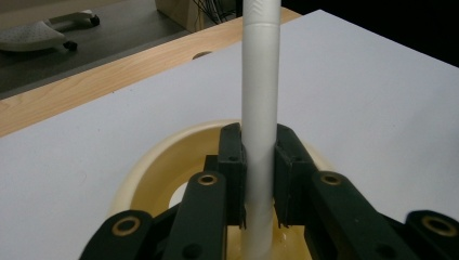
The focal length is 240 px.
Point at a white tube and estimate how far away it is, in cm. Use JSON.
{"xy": [261, 81], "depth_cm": 8.1}
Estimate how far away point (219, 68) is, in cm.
31.3
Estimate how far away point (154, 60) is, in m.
0.36
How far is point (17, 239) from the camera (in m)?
0.17
